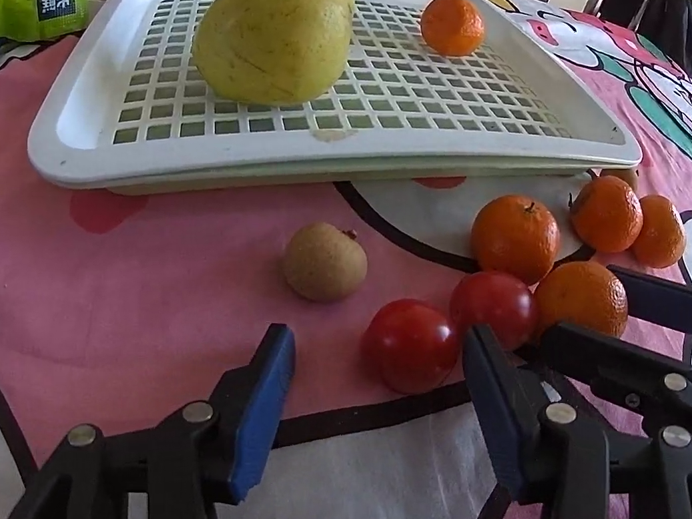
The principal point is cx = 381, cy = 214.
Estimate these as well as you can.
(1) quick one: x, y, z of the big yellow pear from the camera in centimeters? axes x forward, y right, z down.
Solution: (14.0, -3.9, -7.5)
